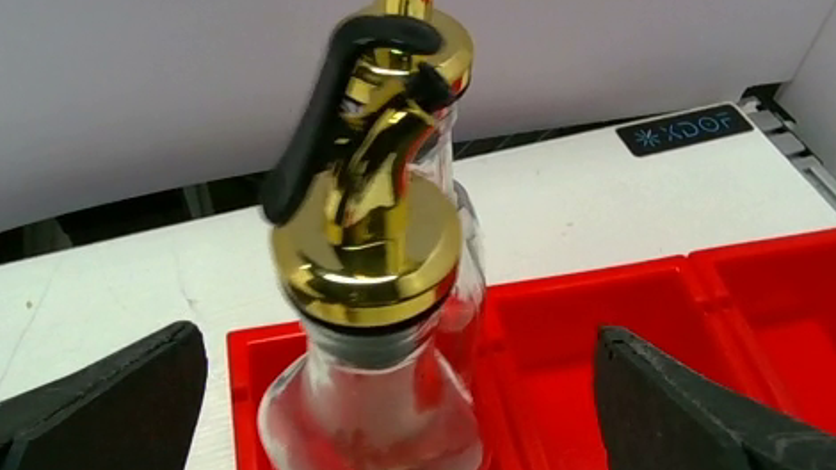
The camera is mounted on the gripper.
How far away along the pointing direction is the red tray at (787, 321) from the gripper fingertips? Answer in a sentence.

The along-axis distance from the fingertips to the red tray at (787, 321) works out to 16.4 cm.

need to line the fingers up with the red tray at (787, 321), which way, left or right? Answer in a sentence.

To line up with the red tray at (787, 321), the gripper must shift right.

